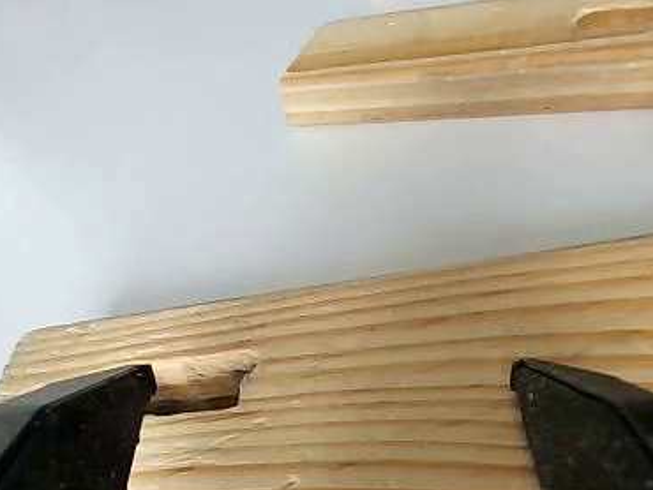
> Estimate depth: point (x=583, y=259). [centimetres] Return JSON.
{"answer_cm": 11.6}
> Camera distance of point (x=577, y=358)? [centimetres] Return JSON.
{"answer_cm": 10.2}
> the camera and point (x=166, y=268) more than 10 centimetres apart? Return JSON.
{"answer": true}
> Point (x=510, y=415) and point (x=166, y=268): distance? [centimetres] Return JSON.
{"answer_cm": 11.9}
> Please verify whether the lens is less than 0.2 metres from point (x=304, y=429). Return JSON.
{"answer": true}
